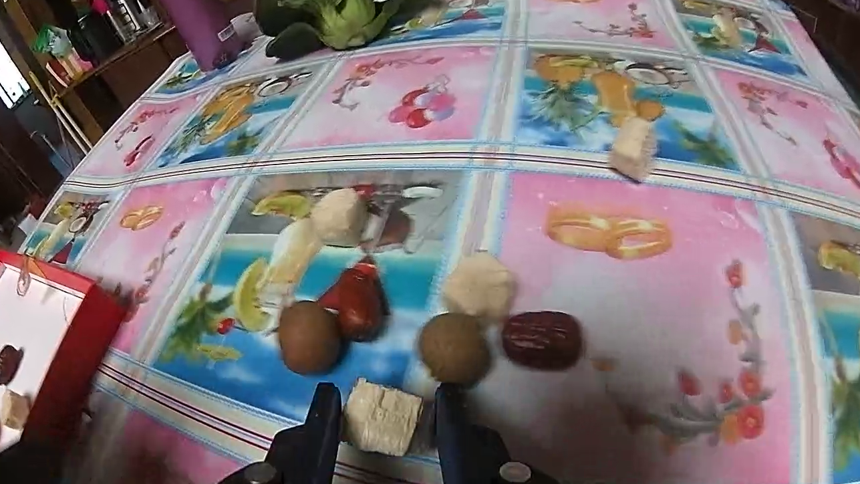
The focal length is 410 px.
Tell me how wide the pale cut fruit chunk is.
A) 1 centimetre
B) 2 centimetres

B)

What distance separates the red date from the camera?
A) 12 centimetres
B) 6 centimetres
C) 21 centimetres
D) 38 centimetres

A)

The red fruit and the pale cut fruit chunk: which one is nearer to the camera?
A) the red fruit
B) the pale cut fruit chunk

B)

